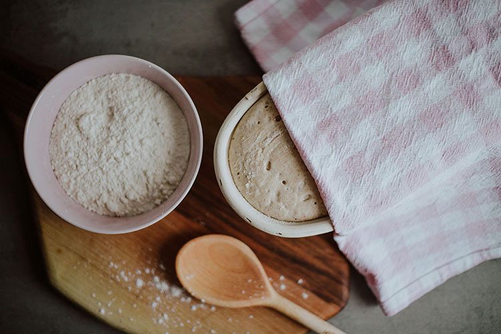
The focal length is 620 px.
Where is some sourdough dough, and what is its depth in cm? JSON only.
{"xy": [272, 166], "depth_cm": 47.3}
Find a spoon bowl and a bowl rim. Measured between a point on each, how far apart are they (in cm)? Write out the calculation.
Spoon bowl: at (222, 272), depth ≈ 54.0 cm
Bowl rim: at (196, 157), depth ≈ 49.3 cm
Gap in the image plane ≈ 10.1 cm
Depth gap = 54.0 − 49.3 = 4.7 cm
Total distance = √(gap in the image plane² + depth gap²) = √(10.1² + 4.7²) = 11.1 cm
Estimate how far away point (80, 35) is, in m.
0.613
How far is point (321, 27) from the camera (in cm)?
58.2
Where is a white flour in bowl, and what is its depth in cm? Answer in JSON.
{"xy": [119, 145], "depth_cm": 49.4}
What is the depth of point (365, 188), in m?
0.468
